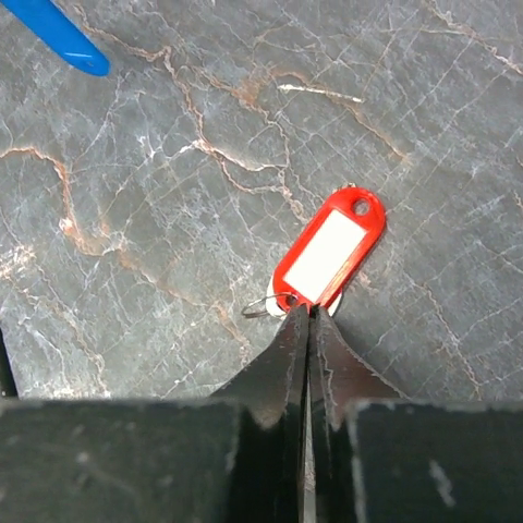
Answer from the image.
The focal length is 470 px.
The red tag, length end to end?

0.049 meters.

Tell me the distance from the viewpoint to the red tag.

0.158 meters.

Before I do anything, I need to know how wide the red tag is.

0.022 meters.

